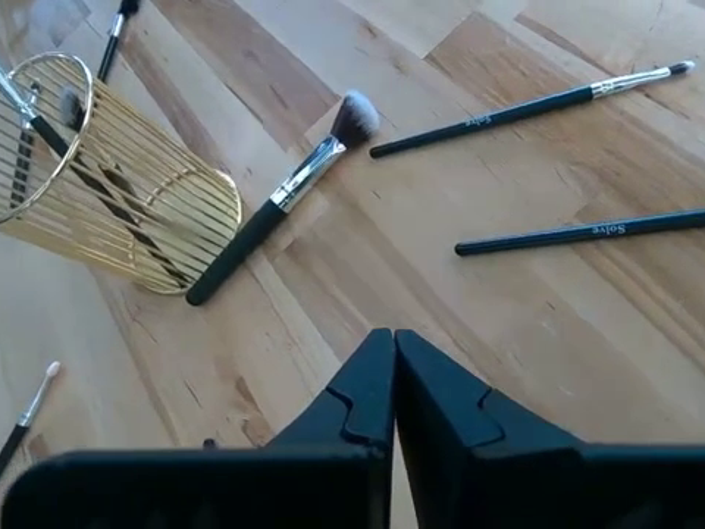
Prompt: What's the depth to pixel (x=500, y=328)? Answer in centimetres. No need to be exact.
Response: Approx. 19 centimetres

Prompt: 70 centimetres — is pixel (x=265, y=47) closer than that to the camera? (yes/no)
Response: Yes

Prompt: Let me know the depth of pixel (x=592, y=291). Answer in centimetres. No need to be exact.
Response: Approx. 19 centimetres

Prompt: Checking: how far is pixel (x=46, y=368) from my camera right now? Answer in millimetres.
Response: Approx. 285 millimetres

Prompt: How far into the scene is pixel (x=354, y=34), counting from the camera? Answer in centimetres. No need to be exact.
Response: Approx. 28 centimetres

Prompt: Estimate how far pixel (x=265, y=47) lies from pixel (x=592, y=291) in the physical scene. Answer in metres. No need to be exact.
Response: Approx. 0.24 metres

